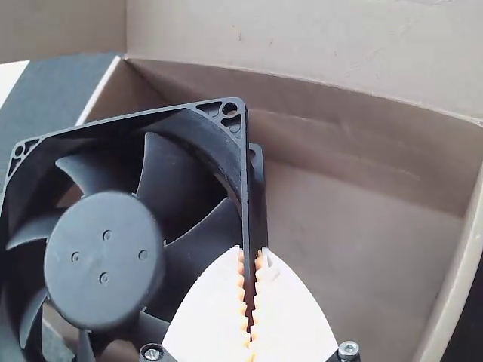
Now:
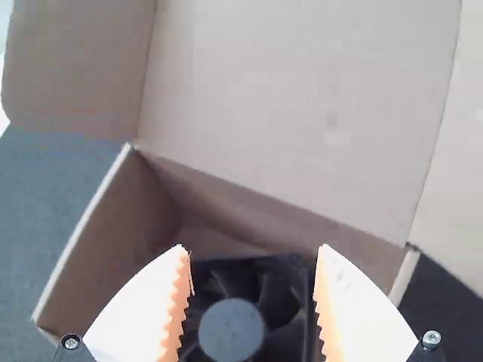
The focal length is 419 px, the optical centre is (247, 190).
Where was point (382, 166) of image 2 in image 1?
[439, 26]
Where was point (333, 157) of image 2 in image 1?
[376, 21]
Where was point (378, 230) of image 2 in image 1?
[447, 112]
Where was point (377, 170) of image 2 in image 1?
[434, 31]
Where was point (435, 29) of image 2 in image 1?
out of view
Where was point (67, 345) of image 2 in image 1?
on the gripper
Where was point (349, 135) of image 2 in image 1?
out of view
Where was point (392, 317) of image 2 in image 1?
on the gripper
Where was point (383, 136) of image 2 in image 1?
out of view
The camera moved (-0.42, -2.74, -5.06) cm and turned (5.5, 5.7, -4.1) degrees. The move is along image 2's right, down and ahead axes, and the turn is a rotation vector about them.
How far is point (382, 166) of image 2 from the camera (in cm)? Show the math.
In image 1: (439, 26)
Lens distortion: too large to triangulate
Depth by eye ≈ 17.2 cm
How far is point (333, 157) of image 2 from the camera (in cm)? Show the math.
In image 1: (376, 21)
Lens distortion: too large to triangulate
Depth by eye ≈ 18.2 cm
